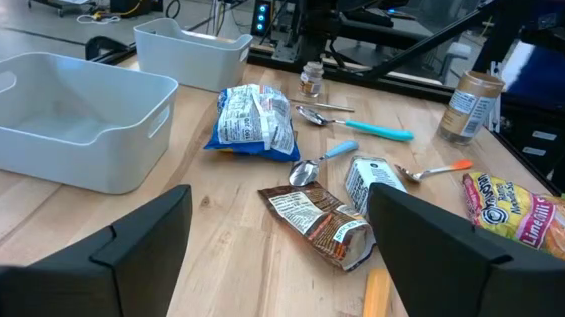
Give me the side offset to the yellow ramen noodle packet seen at x=526, y=216, measured from the fingertips.
[1] left: 25.7 cm
[2] right: 25.7 cm
[2] right: 25.7 cm
Looking at this photo, what's the depth of the yellow ramen noodle packet seen at x=526, y=216?
[1] 155.0 cm
[2] 31.4 cm
[3] 91.0 cm
[4] 53.4 cm
[2] 31.4 cm
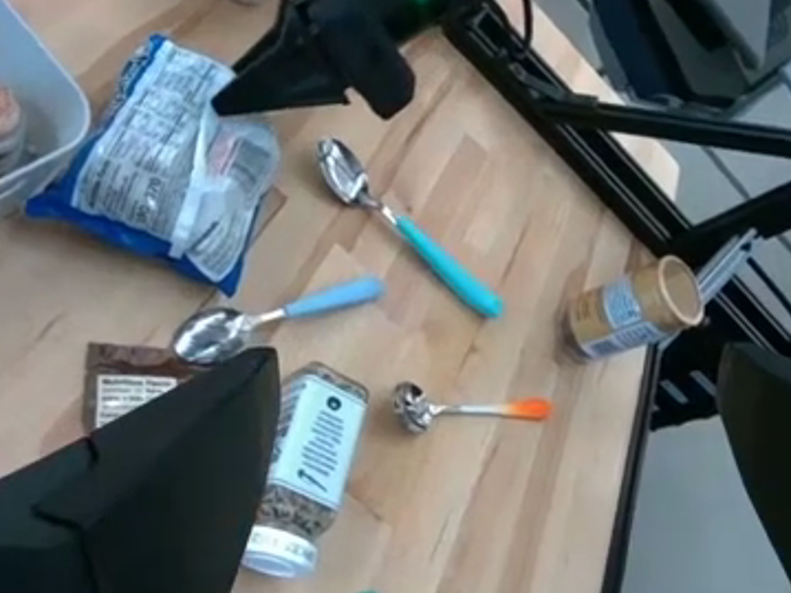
Give me the side offset to the spice jar seen at x=327, y=397, measured from the fingertips.
[1] right: 7.4 cm
[2] left: 7.4 cm
[2] left: 7.4 cm
Looking at this photo, what's the depth of the spice jar seen at x=327, y=397?
[1] 40.3 cm
[2] 27.9 cm
[1] 40.3 cm
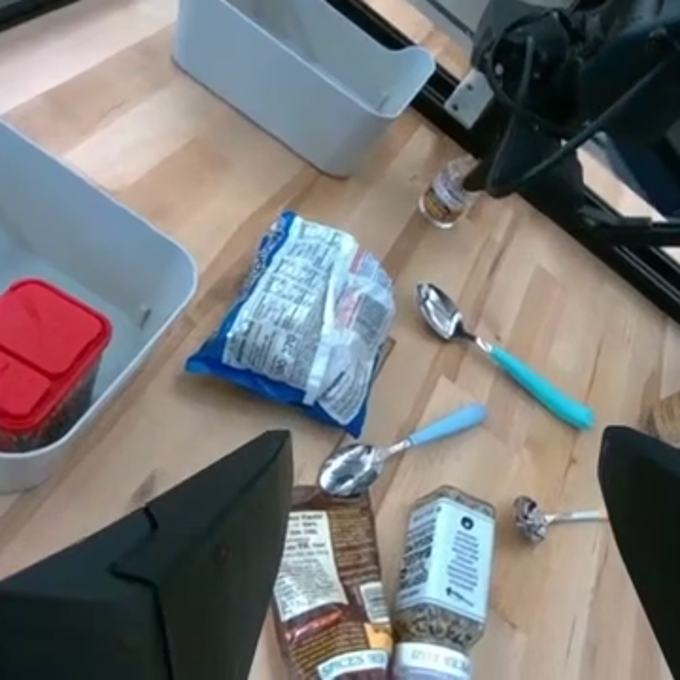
Give me the side offset to the red-lidded container seen at x=12, y=374, measured from the fingertips.
[1] left: 16.6 cm
[2] right: 16.6 cm
[1] left: 16.6 cm
Looking at this photo, what's the depth of the spice jar seen at x=439, y=616?
[1] 16.0 cm
[2] 71.7 cm
[3] 33.9 cm
[4] 7.6 cm
[3] 33.9 cm
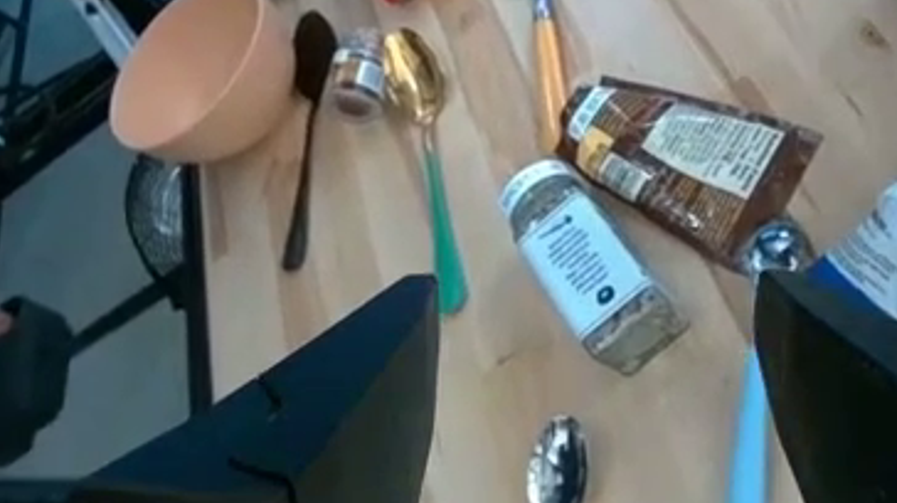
Give me the side offset to the metal spoon seen at x=412, y=75, measured from the fingertips.
[1] left: 9.3 cm
[2] right: 9.3 cm
[1] left: 9.3 cm
Looking at this photo, what's the depth of the jar seen at x=617, y=309?
[1] 35.5 cm
[2] 19.2 cm
[3] 10.3 cm
[4] 5.6 cm
[1] 35.5 cm
